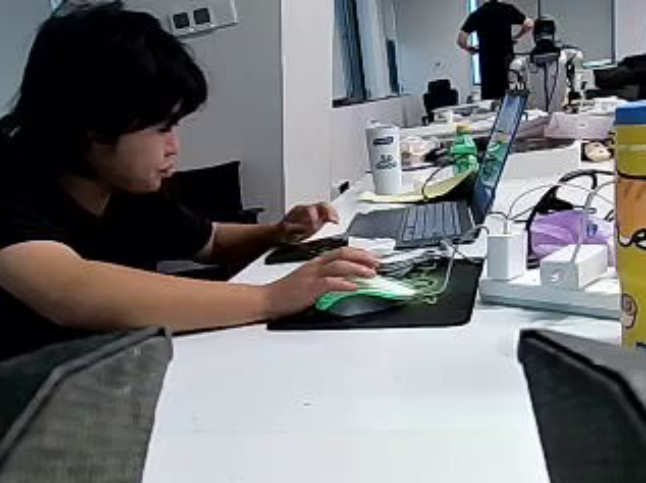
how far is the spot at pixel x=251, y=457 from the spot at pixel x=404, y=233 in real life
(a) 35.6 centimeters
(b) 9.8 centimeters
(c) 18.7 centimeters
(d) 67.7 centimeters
d
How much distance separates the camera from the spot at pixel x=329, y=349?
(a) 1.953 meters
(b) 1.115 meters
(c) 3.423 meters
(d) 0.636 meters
d
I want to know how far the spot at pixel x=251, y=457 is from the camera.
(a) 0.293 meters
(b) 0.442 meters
b
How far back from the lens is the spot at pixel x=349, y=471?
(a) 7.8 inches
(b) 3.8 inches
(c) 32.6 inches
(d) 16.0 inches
d
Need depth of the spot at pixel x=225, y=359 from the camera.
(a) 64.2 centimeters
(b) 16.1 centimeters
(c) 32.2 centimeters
a
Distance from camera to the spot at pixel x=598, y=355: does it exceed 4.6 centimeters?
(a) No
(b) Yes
b
